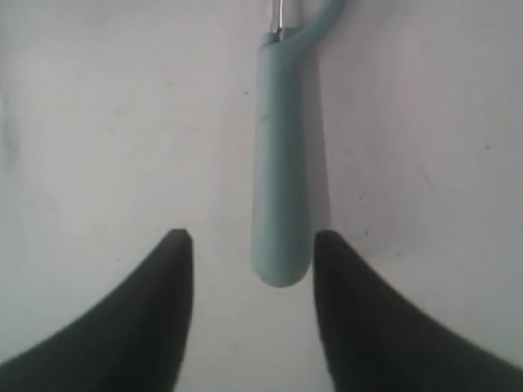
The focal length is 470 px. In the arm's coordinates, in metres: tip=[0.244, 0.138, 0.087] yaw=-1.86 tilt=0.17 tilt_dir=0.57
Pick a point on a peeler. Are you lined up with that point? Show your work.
Peeler: pixel (282, 235)
Spot straight below the gripper: (267, 188)
Offset right in the image: about 0.006 m
Offset up in the image: about -0.018 m
Image right, in the arm's axes = (cos(yaw), sin(yaw)) = (cos(-1.86), sin(-1.86)) = (-0.285, -0.958)
Image up, in the arm's axes = (-sin(yaw), cos(yaw)) = (0.958, -0.285)
Move = offset right * image right + offset up * image up = 0.006 * (-0.285, -0.958) + (-0.018) * (0.958, -0.285) = (-0.019, -0.001) m
New position = tip + move = (0.244, 0.138) + (-0.019, -0.001) = (0.225, 0.137) m
Length of the move = sqrt((-0.019)^2 + (-0.001)^2) = 0.019 m
Lined up (within 0.02 m)? 0.019 < 0.02, so yes
